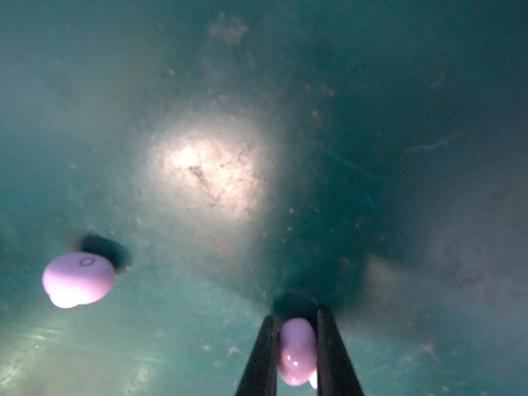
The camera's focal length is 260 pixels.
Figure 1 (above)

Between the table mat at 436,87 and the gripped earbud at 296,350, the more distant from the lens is the gripped earbud.
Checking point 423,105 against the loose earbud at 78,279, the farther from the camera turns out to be the loose earbud at 78,279.
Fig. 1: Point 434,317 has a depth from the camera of nine centimetres.
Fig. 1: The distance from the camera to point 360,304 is nine centimetres.
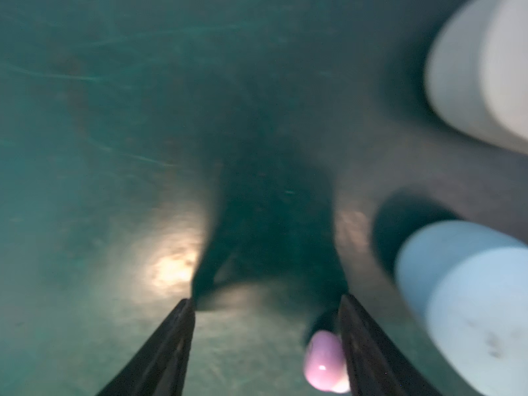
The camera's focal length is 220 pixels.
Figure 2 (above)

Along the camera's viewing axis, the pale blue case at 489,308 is seven centimetres out.
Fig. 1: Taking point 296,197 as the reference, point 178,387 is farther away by six centimetres.
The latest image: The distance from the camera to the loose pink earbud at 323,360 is ten centimetres.
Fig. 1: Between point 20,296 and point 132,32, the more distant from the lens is point 20,296.
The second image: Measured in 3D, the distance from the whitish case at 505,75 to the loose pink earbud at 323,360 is ten centimetres.
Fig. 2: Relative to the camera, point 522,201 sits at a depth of nine centimetres.
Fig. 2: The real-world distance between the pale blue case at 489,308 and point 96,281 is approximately fourteen centimetres.
